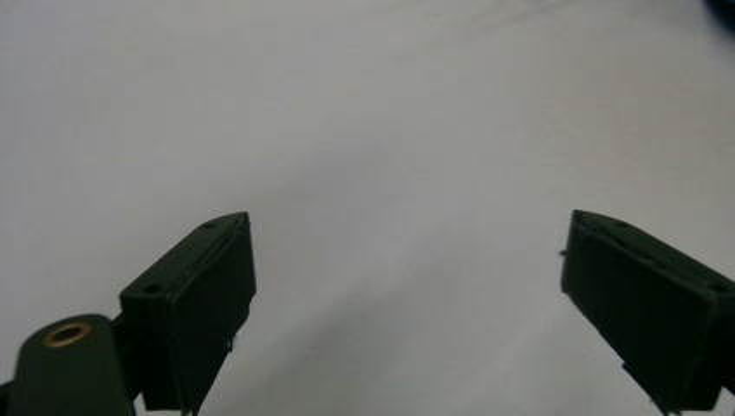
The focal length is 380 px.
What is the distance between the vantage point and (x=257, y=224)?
0.165 m

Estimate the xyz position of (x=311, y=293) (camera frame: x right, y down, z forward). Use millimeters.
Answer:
(-22, 33, 146)

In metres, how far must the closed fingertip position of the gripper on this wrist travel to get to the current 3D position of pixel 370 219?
0.056

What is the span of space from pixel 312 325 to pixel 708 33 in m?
0.371

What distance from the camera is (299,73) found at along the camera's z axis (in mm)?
233

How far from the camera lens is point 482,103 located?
22.4 centimetres

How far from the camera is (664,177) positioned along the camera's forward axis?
0.194m

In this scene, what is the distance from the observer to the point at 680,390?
0.064 metres

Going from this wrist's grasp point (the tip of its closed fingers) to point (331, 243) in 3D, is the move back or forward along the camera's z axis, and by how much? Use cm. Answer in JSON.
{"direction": "forward", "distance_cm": 4.7}

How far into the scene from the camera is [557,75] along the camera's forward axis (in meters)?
0.246

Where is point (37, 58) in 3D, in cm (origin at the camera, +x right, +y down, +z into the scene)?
(-20.3, -9.2, 22.9)

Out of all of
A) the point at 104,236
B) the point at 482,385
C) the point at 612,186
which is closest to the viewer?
the point at 482,385

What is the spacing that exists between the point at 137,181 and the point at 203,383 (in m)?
0.138

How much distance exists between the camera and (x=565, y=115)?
0.222 m

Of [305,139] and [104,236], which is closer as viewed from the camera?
[104,236]

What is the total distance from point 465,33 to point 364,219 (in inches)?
7.24

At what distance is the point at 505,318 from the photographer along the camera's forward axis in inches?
5.67

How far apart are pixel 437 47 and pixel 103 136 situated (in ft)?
0.690

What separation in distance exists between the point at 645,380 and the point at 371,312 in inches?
3.48

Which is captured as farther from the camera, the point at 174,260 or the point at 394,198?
the point at 394,198

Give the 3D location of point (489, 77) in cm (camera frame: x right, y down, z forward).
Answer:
(7.8, -8.4, 24.1)

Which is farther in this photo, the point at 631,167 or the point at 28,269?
the point at 631,167

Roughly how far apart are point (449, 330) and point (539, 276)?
0.047 m

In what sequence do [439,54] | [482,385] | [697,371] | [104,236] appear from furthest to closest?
[439,54] > [104,236] > [482,385] > [697,371]

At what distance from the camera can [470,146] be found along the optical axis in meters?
0.201

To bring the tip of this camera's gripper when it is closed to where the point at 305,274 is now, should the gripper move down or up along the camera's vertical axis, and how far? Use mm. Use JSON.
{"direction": "down", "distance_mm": 19}

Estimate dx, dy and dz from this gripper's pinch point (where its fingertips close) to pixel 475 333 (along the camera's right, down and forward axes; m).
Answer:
(0.031, 0.039, 0.026)
